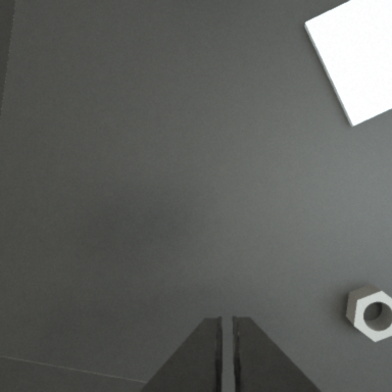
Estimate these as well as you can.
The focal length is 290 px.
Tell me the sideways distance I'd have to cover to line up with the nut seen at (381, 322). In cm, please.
right 9.2cm

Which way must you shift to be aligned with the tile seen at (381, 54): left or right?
right

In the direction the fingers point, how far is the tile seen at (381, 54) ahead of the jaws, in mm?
roughly 63mm

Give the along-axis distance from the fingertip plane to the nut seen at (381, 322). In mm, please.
roughly 57mm

